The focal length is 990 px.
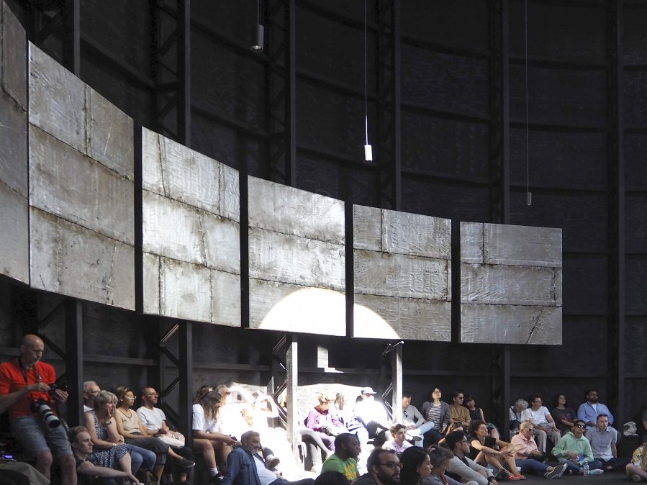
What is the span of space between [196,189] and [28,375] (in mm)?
4738

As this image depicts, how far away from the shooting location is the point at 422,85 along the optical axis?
19227 mm

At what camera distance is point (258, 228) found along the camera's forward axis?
14161 mm

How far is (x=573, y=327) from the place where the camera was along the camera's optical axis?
19783 millimetres

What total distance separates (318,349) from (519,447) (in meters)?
3.68

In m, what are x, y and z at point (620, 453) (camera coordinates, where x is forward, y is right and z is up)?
(18.36, 5.54, -3.93)

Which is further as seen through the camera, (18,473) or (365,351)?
(365,351)

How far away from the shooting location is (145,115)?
43.8 feet

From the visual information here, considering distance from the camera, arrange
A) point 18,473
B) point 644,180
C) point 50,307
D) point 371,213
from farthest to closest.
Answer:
point 644,180, point 371,213, point 50,307, point 18,473

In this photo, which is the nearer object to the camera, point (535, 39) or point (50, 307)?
point (50, 307)

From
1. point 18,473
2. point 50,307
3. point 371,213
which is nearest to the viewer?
point 18,473

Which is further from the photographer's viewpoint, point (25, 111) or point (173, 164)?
point (173, 164)

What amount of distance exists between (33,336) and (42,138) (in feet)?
6.13

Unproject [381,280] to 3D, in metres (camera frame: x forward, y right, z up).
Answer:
(16.69, 0.97, -0.64)

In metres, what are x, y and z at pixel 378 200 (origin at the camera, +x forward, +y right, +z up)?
(18.22, 1.01, 0.78)

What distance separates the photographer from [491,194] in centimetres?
1956

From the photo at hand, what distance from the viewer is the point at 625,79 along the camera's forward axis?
2026 centimetres

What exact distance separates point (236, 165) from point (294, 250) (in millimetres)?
1651

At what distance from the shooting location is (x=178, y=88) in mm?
13288

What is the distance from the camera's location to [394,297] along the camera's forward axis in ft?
55.6

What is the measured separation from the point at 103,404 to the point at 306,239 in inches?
236

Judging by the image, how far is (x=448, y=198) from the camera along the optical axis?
19.3 metres

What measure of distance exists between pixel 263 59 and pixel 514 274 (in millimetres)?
6290
